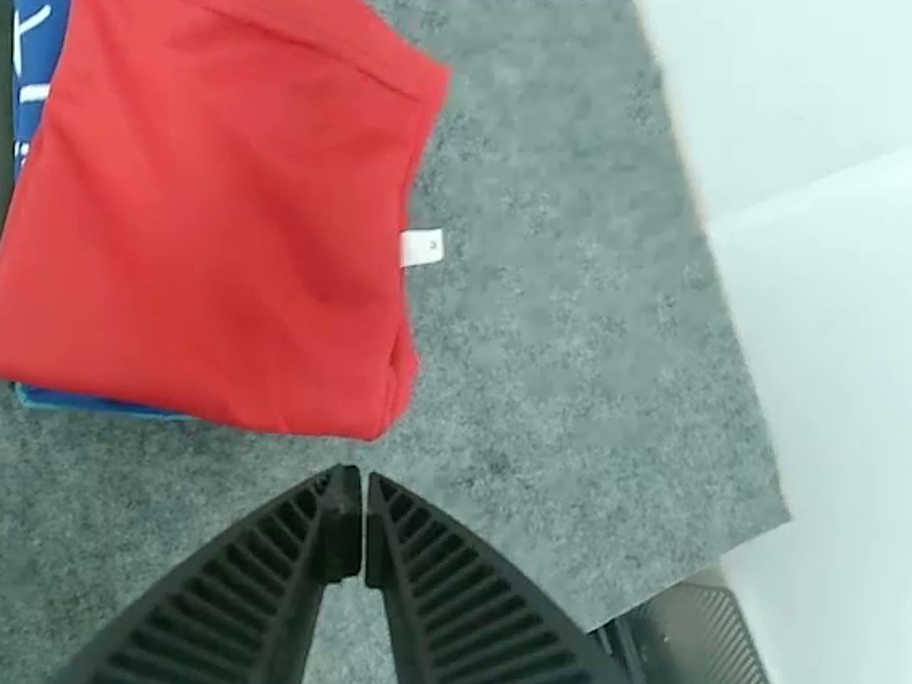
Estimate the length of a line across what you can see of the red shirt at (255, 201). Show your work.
Real size ~ 13.9 cm
Edges: (15, 170), (405, 221)
Size in pixels = sqrt((405 - 15)**2 + (221 - 170)**2) = 393 px
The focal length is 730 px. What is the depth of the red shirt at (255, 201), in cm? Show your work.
Depth = focal length * real size / size in pixels = 730 * 13.9 / 393 = 25.8 cm
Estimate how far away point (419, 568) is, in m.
0.108
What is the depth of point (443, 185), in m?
0.387
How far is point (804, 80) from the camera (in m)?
0.409
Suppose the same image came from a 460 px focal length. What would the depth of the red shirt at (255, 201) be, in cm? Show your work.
Depth = focal length * real size / size in pixels = 460 * 13.9 / 393 = 16.3 cm
